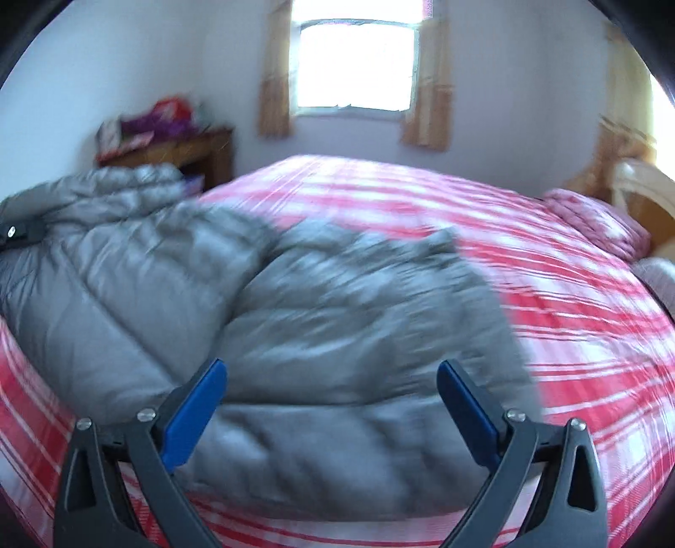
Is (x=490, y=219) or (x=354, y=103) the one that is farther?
(x=354, y=103)

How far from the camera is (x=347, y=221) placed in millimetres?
468

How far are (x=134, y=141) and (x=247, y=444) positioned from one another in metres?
1.72

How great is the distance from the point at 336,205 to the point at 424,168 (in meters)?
1.80

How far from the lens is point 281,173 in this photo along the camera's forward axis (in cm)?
85.5

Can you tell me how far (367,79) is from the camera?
1.68 m

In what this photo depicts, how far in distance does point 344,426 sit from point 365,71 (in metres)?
2.46

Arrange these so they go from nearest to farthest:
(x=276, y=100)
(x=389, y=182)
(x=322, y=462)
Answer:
(x=322, y=462), (x=389, y=182), (x=276, y=100)

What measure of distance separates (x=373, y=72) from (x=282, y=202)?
2022 millimetres

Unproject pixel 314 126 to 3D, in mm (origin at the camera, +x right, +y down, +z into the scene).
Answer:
(-138, -1382, 1918)

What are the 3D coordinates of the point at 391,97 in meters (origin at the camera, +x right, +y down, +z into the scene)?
(0.523, -1.625, 1.739)

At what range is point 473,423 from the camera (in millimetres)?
70

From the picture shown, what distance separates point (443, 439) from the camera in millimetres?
134

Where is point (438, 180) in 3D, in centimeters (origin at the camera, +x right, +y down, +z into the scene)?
(47.7, -46.7, 99.6)

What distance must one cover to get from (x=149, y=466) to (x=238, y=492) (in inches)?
3.97

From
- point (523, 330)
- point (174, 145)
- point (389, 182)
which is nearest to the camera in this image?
point (523, 330)

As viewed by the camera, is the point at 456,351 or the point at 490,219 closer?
the point at 456,351

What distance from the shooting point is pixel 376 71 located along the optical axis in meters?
1.61

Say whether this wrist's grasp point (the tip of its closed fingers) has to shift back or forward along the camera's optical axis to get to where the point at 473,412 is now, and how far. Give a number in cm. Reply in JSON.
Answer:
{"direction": "back", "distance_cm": 5.8}

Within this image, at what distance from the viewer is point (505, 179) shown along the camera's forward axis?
1771 millimetres

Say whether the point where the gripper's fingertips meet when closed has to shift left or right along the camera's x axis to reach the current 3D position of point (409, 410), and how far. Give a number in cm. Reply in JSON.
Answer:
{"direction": "right", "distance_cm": 5.2}

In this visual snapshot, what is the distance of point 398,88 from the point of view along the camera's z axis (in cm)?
167.6

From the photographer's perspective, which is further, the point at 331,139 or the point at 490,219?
the point at 331,139

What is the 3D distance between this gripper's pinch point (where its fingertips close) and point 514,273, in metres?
0.38

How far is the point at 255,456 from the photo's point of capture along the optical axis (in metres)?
0.13

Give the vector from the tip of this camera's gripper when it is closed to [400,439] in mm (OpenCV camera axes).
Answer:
(43, 60, 8)

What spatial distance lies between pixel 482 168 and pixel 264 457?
2420 mm
